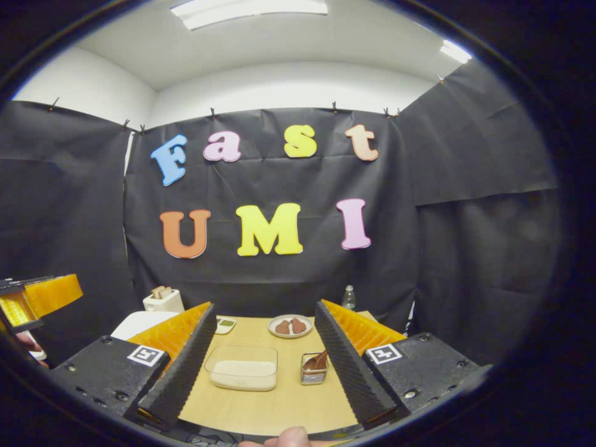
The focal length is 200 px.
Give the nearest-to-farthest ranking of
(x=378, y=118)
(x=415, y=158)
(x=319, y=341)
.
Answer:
(x=319, y=341), (x=415, y=158), (x=378, y=118)

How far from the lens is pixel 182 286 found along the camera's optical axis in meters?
0.95

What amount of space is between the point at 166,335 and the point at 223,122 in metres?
1.42

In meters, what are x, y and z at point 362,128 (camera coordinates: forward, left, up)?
(1.262, -0.502, 0.781)

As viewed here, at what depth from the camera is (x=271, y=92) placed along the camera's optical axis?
4.403 ft

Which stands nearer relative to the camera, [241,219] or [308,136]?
[241,219]

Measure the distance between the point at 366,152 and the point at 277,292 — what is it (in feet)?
3.75

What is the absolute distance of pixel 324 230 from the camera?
3.606ft

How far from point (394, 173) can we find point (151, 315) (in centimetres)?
157.2

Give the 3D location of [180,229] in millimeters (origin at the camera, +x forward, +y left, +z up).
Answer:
(996, 666, -36)

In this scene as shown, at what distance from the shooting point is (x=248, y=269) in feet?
3.36

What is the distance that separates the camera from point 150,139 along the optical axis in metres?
0.95

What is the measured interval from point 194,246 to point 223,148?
704 mm

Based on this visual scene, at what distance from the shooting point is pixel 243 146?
3.702 feet

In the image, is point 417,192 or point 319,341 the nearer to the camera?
point 319,341

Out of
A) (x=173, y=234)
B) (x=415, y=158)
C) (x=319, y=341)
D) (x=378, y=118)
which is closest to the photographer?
(x=319, y=341)

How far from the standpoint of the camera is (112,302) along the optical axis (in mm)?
658

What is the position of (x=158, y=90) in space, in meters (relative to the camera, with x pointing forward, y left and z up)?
(1.237, 1.361, 1.646)

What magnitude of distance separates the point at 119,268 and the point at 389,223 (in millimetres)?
1609

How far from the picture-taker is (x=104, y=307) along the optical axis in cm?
61.4

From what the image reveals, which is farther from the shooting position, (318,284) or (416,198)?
(416,198)

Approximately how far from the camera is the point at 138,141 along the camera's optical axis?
2.960ft

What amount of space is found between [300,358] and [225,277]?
0.65m
